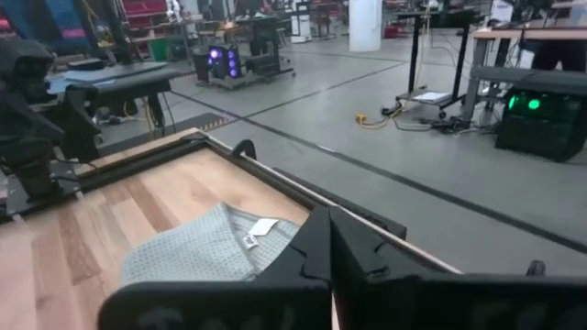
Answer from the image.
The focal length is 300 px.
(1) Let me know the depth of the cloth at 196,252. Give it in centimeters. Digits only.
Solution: 44.0
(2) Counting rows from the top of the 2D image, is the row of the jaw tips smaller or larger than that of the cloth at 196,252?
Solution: smaller
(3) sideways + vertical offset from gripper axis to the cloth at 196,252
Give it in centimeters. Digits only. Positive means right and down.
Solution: -15.6, 21.8
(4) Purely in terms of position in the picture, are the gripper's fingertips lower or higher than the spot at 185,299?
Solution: higher
